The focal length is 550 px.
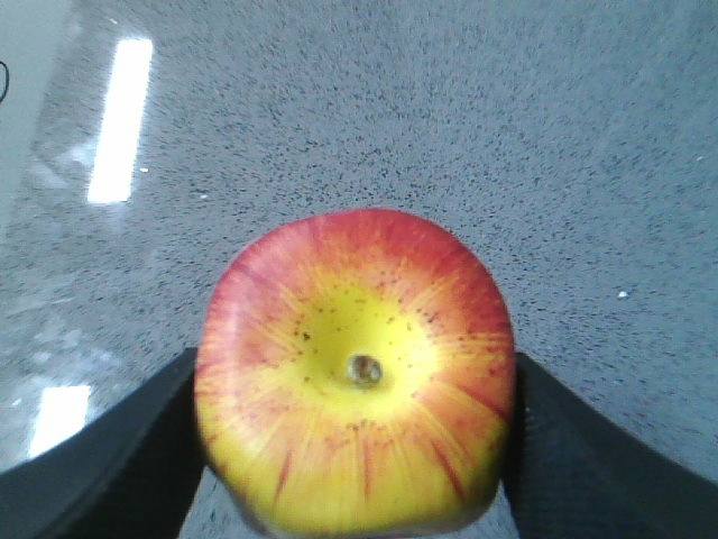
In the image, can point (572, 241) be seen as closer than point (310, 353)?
No

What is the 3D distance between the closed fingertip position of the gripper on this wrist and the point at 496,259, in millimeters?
253

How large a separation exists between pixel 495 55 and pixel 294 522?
43.7 centimetres

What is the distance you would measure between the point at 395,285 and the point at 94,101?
402 millimetres

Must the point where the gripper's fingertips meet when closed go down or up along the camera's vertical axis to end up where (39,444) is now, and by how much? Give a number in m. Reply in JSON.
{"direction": "down", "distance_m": 0.071}

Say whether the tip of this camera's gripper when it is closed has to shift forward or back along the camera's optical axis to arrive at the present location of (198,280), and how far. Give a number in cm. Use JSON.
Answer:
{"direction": "forward", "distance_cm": 22.6}

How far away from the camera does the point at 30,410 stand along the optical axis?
0.30m

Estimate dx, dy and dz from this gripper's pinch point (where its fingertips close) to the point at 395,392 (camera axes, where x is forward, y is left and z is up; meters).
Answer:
(-0.023, -0.007, 0.005)

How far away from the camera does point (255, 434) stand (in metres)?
0.08

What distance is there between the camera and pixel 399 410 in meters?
0.10

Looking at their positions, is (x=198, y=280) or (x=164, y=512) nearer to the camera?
(x=164, y=512)

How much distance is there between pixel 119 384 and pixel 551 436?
0.28 meters

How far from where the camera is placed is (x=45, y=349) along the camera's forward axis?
323 mm

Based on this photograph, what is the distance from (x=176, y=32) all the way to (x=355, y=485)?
1.530ft

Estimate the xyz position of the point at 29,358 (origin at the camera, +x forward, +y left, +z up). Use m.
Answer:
(0.320, 0.187, -0.061)

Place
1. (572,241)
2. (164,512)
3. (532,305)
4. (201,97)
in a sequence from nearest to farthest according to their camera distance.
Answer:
(164,512) < (532,305) < (572,241) < (201,97)

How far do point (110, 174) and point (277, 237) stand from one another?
327mm

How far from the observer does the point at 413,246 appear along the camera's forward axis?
10.7cm

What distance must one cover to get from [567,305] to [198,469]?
0.28m

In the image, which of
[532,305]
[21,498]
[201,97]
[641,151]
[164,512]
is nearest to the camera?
[21,498]

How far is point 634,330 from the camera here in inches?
13.02

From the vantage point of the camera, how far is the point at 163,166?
0.39 meters

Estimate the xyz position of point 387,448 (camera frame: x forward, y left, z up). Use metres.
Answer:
(0.089, -0.005, -0.031)

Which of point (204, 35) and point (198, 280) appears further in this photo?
point (204, 35)

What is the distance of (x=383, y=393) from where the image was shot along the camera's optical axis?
0.10 meters

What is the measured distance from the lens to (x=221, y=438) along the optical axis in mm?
81

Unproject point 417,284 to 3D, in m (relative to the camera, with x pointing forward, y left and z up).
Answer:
(0.104, -0.011, -0.006)
